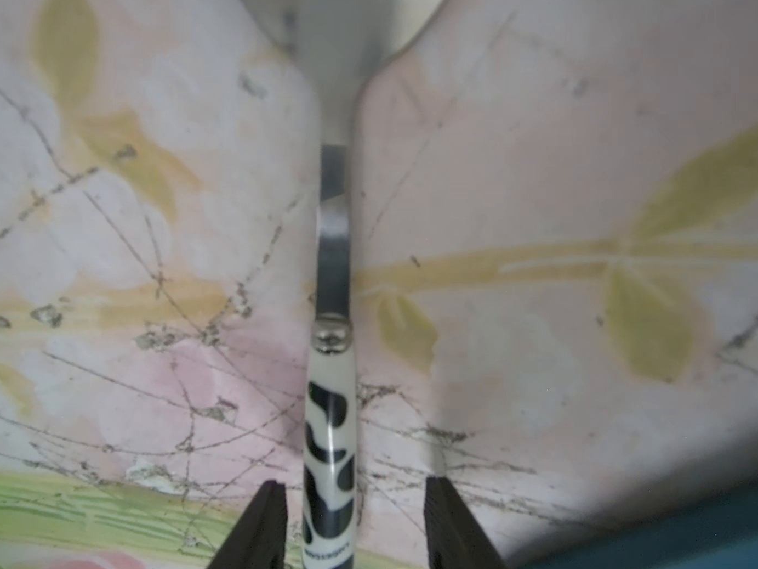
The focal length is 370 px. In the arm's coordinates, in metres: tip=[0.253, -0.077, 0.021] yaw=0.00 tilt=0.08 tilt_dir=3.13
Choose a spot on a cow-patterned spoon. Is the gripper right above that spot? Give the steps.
Cow-patterned spoon: at (330, 427)
Spot straight below the gripper: (356, 501)
Error right in the image ≈ -0.005 m
Error up in the image ≈ 0.027 m
Image right, in the arm's axes = (cos(yaw), sin(yaw)) = (cos(0.00), sin(0.00)) = (1.000, 0.000)
Image up, in the arm's axes = (-sin(yaw), cos(yaw)) = (0.000, 1.000)
Move = error right × image right + error up × image up = -0.005 × (1.000, 0.000) + 0.027 × (0.000, 1.000) = (-0.005, 0.027) m
Goal = tip + move = (0.253, -0.077) + (-0.005, 0.027) = (0.248, -0.050) m
Distance to move = √((-0.005)² + 0.027²) = 0.027 m
Lined up (within 0.02 m)? 0.027 ≥ 0.02, so no
